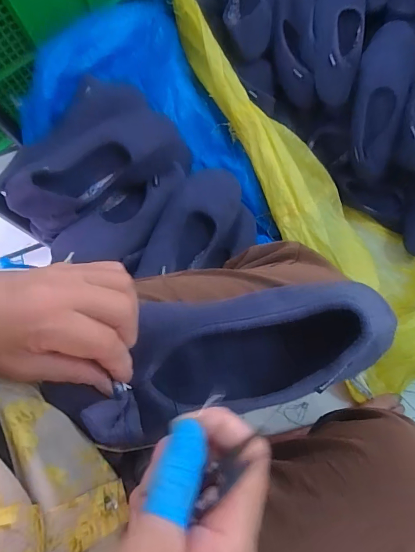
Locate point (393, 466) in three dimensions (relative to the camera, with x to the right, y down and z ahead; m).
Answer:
(0.141, 0.143, 0.275)

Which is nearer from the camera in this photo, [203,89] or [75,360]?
[75,360]

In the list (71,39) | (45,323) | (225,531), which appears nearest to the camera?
(225,531)

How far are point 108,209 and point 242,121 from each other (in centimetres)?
28.0

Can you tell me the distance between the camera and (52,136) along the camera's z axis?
0.55 metres

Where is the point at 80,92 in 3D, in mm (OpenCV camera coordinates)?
(-198, -289, 581)

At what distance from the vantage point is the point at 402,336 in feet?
2.23

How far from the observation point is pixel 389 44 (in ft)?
2.20

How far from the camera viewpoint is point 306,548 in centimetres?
27.2

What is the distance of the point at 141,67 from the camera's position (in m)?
0.68

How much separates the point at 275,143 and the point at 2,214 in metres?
0.46

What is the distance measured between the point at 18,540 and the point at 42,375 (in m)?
0.09

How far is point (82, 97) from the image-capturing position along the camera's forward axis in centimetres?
57.5

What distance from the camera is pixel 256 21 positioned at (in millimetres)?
718

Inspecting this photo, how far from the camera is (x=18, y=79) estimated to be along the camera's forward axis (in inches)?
33.04

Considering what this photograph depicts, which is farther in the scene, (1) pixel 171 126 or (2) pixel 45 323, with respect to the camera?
(1) pixel 171 126

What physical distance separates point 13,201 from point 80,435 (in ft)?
1.22

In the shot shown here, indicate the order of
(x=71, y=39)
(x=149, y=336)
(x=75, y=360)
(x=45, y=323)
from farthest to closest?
(x=71, y=39) → (x=149, y=336) → (x=75, y=360) → (x=45, y=323)

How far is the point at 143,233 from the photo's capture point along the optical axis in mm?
566

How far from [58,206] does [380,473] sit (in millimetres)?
479

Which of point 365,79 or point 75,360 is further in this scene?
point 365,79

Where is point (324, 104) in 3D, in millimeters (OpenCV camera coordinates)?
(240, -356, 738)

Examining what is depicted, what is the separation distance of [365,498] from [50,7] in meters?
1.27
